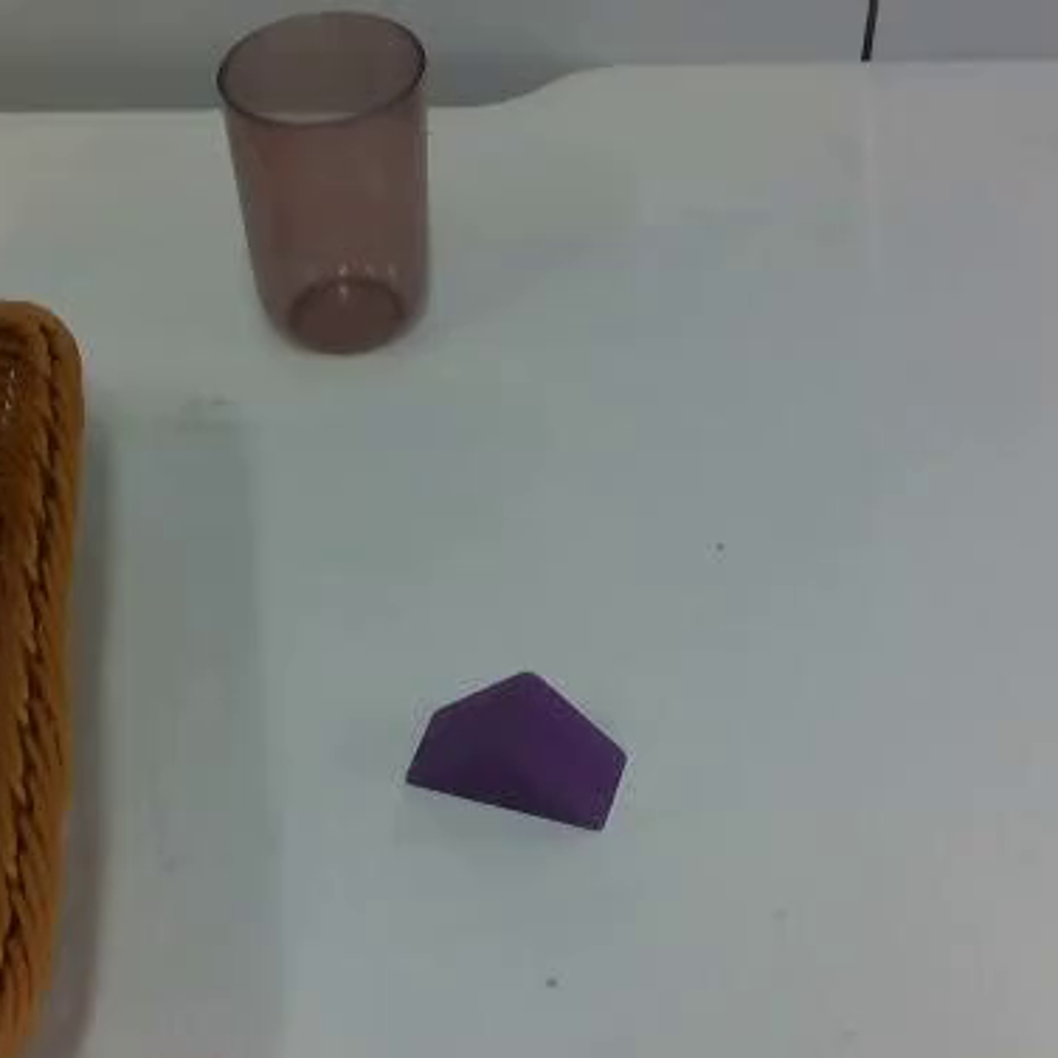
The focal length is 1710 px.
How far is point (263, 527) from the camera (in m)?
0.570
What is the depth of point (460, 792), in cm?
48.8
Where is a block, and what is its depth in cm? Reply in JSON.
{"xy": [516, 749], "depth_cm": 46.1}
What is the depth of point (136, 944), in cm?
46.4
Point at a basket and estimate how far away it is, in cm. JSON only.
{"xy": [26, 704], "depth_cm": 44.8}
